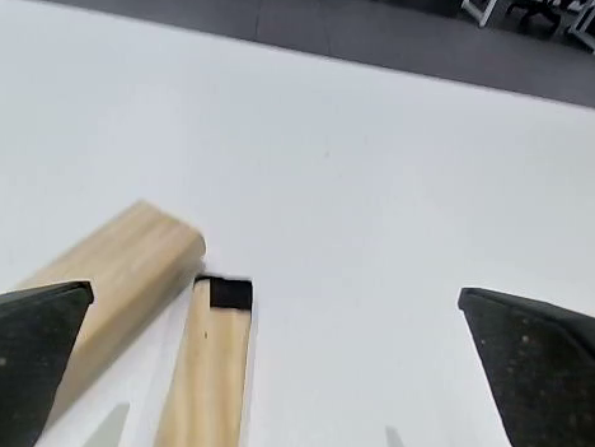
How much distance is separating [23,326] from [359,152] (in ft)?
0.751

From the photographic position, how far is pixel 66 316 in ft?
0.281

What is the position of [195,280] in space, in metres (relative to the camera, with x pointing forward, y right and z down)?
(0.160, -0.043, 0.024)

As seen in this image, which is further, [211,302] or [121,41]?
[121,41]

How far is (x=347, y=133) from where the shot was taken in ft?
0.935

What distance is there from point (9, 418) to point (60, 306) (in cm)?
2.5

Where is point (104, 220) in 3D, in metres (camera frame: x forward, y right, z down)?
(0.176, -0.089, -0.001)

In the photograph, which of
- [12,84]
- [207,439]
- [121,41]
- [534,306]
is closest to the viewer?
[534,306]

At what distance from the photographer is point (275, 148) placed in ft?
0.828

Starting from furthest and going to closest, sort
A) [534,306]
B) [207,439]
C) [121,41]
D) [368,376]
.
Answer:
[121,41]
[368,376]
[207,439]
[534,306]

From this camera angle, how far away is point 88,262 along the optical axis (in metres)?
0.145

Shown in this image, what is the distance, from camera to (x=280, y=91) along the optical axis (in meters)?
0.313

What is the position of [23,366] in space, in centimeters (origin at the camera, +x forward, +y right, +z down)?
(7.0, -5.3, 2.8)

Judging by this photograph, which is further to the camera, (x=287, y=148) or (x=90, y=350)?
(x=287, y=148)

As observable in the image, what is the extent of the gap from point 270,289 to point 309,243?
38 mm

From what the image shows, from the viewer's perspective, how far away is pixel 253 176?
0.741 feet

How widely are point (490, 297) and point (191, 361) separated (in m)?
0.097

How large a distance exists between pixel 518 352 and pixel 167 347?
0.110 metres

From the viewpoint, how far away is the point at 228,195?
209 millimetres

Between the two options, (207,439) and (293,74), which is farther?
(293,74)

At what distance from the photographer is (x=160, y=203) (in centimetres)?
19.3

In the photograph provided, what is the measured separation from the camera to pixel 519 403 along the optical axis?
0.075 meters

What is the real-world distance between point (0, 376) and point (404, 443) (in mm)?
121
